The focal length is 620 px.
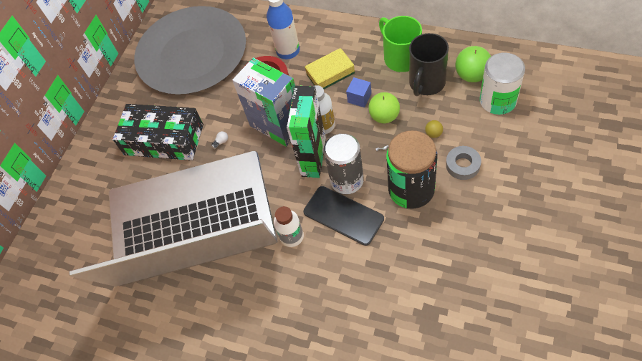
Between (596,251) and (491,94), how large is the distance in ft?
1.142

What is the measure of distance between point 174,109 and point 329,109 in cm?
32.4

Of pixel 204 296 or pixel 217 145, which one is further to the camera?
pixel 217 145

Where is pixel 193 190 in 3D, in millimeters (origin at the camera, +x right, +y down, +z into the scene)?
(-254, 19, 1238)

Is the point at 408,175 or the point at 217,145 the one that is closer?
the point at 408,175

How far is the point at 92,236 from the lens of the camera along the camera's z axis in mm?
1228

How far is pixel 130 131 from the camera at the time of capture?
1.267 meters

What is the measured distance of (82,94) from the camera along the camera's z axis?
1395mm

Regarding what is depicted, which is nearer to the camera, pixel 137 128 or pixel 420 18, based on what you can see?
pixel 137 128

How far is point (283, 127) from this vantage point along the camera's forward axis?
1225 millimetres

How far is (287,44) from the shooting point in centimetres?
135.2

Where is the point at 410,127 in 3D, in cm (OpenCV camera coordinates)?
(18.2, -10.9, 126.4)

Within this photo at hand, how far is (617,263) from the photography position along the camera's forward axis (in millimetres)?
1074

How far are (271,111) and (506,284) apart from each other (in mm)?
531

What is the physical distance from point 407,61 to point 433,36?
0.279 ft

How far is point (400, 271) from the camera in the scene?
43.91 inches

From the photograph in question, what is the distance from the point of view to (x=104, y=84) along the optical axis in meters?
1.464
